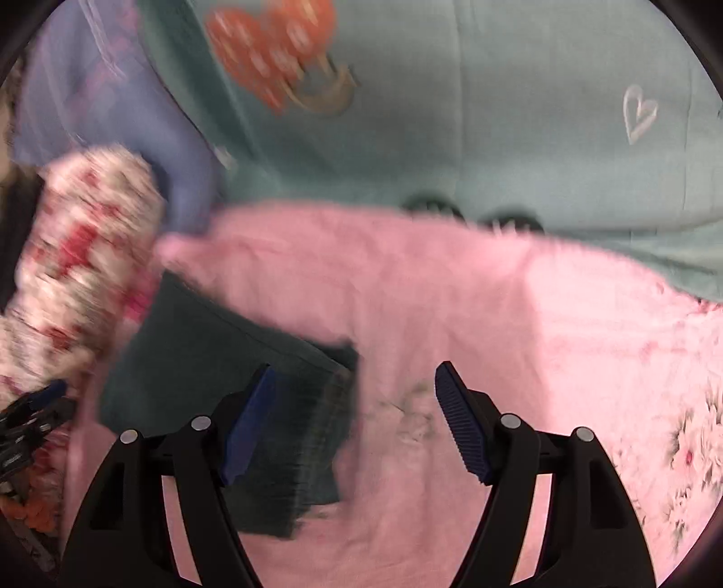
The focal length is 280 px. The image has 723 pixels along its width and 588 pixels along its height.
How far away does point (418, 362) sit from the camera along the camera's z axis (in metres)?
0.19

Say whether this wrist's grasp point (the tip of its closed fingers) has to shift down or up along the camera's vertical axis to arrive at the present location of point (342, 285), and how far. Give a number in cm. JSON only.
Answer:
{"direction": "up", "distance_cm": 4.5}

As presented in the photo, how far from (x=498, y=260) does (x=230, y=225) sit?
0.27m

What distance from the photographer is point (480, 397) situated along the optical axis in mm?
86

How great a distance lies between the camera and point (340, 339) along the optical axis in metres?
0.21

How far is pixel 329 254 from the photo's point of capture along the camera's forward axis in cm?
24.9

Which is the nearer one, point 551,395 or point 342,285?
point 551,395

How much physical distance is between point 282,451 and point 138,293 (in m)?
0.29

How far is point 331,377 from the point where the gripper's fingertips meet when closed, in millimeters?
30

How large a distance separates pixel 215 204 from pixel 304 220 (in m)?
0.12

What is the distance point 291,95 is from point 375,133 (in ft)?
0.30

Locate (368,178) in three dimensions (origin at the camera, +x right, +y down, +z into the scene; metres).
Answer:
(0.011, -0.123, 0.276)

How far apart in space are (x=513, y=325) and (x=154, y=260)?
41.2 centimetres

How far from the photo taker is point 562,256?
0.20 meters

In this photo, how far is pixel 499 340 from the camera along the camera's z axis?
19.1cm

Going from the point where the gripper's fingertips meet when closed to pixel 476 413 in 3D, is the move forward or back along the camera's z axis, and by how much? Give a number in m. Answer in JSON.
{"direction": "back", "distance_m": 0.051}

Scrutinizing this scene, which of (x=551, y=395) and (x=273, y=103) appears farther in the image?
(x=273, y=103)

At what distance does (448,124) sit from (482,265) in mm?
124

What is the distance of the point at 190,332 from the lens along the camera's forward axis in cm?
20.0

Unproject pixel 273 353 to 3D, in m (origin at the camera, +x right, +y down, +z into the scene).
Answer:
(-0.055, 0.039, 0.172)

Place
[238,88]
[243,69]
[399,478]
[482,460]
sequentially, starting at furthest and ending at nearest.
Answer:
[238,88]
[243,69]
[399,478]
[482,460]

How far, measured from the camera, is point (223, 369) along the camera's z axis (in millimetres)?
177

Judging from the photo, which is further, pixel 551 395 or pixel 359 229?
pixel 359 229

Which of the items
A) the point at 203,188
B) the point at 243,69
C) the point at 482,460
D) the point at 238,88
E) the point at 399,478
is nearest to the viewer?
the point at 482,460

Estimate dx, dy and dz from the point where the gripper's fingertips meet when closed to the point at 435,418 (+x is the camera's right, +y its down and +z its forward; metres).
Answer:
(0.052, 0.047, 0.041)

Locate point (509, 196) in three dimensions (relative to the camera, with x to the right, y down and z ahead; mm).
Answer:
(136, -88, 210)

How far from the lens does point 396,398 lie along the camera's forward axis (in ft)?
0.60
